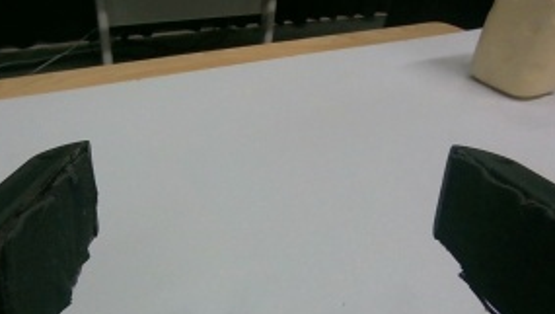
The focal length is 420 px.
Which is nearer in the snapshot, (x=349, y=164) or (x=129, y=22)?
(x=349, y=164)

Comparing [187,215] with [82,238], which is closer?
[82,238]

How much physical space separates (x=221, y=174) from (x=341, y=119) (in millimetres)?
151

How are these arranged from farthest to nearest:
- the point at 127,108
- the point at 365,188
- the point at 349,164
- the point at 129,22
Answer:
the point at 129,22 > the point at 127,108 > the point at 349,164 > the point at 365,188

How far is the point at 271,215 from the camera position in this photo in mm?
297

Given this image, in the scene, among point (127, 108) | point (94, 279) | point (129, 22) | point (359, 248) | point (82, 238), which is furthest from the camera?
point (129, 22)

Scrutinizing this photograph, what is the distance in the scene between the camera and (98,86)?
42.5 cm

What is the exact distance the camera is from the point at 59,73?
483mm

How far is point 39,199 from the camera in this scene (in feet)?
0.232

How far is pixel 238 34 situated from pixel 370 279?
2.326 m

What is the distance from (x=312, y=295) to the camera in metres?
0.247

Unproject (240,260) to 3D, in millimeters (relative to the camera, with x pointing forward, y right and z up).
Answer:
(261, -23, -64)

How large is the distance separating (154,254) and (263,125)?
180 millimetres

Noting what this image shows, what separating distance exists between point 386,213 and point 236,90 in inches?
8.38

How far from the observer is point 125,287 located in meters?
0.233

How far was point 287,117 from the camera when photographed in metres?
0.415

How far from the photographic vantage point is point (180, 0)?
180.3 cm

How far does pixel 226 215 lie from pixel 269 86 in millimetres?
212

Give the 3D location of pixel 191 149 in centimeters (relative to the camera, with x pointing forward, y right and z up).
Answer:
(35.3, -7.3, 0.7)

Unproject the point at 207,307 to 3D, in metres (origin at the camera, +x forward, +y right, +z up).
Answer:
(0.230, -0.039, -0.083)

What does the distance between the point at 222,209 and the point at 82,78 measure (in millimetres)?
292

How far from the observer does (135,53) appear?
2.076 m

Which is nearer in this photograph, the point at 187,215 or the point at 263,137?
the point at 187,215
